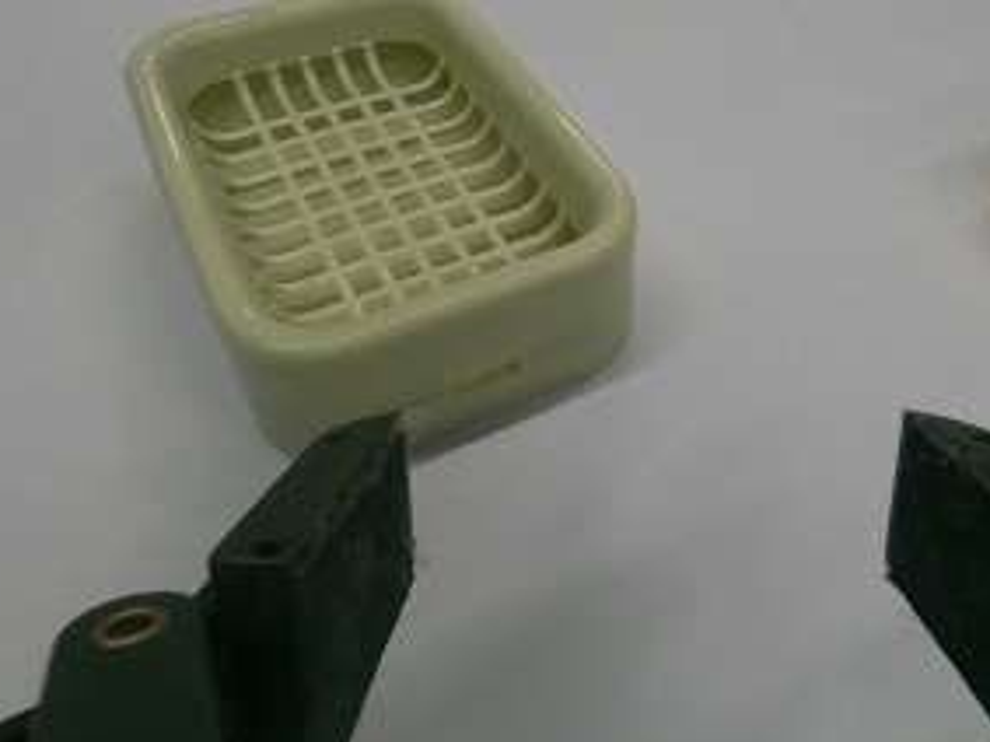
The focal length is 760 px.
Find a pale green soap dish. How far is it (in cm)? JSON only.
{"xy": [404, 204], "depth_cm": 17.9}
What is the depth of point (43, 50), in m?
0.23
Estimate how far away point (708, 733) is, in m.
0.13
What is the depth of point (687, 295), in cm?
18.4
